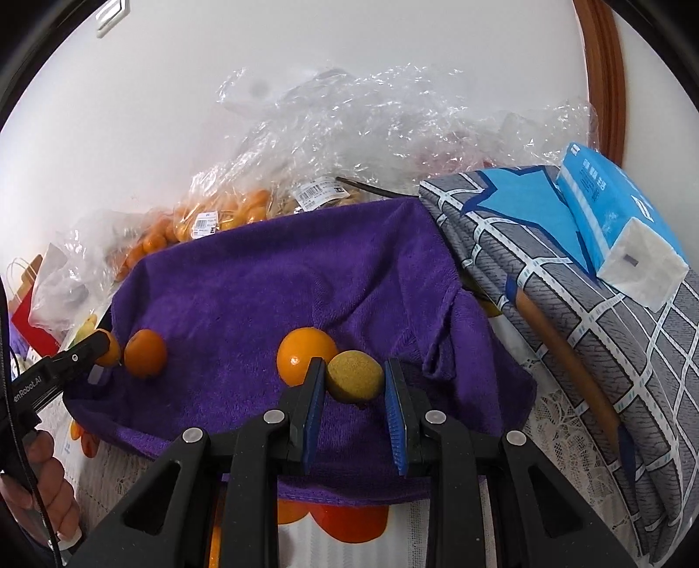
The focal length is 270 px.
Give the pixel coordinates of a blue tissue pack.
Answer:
(612,219)

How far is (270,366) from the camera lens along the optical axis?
15.9 cm

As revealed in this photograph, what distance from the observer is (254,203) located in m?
0.30

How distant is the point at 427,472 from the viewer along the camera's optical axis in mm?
62

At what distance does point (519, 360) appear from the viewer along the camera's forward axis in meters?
0.14

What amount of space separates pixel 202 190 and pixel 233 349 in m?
0.28

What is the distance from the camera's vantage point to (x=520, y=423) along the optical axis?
0.11 metres

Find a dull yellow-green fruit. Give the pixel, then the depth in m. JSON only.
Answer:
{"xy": [355, 377], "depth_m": 0.105}

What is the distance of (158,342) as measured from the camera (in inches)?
6.59

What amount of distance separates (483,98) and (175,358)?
0.48 m

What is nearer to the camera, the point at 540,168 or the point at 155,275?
the point at 540,168

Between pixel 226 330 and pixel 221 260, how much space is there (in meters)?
0.10

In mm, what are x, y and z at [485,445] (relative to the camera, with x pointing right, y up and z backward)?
(39, -44, -65)

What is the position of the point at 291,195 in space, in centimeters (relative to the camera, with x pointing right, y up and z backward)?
(-6.9, 11.1, -27.5)

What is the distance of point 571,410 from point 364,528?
12.3cm

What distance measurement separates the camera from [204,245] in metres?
0.25

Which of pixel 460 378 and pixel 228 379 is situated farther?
pixel 228 379

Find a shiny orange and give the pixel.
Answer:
(304,356)

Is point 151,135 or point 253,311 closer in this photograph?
point 253,311

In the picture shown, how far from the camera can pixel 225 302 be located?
21.4 cm
